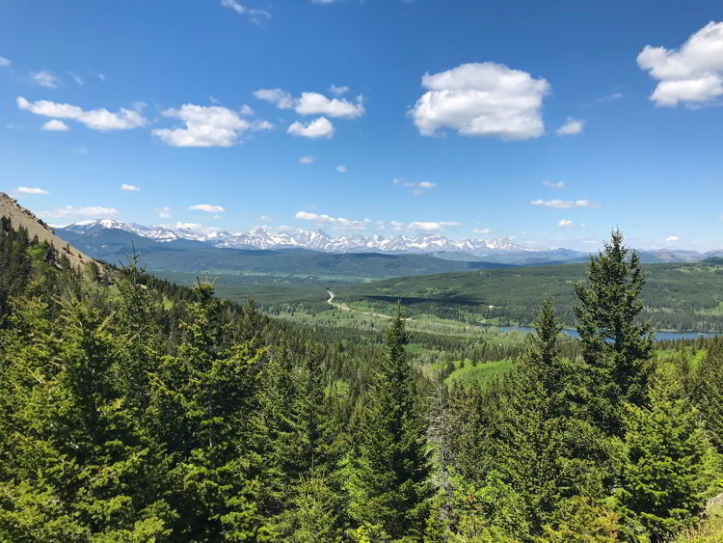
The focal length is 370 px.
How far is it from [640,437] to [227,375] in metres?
23.5

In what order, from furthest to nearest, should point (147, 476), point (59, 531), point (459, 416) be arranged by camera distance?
point (459, 416) > point (147, 476) > point (59, 531)

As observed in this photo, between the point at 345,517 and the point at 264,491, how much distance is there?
8643mm

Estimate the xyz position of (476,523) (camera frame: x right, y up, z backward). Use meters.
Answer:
(6.61, -14.44, -21.38)

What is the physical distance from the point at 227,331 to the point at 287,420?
42.8ft

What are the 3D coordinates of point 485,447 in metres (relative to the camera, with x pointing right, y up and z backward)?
(16.85, -24.00, -50.66)

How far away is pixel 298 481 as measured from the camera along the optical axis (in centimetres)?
3153

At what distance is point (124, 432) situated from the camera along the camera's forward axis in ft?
61.3

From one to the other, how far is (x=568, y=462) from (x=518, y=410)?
10.4 meters

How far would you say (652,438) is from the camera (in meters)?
20.0

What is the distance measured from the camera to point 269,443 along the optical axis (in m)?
37.7

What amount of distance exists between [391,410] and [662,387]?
17001 millimetres

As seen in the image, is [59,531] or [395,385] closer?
[59,531]

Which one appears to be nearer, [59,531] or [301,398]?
[59,531]

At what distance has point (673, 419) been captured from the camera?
20.1 metres

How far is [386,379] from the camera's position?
2878cm

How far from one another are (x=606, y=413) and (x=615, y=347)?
4.40 metres

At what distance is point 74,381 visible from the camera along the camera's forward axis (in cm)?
1791

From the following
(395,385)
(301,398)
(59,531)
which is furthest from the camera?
(301,398)

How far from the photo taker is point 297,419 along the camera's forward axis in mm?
34812

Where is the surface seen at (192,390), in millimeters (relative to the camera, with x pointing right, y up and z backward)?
(-10137, -7104, -22312)

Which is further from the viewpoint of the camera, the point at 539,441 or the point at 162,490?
the point at 539,441

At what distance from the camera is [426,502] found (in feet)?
87.9
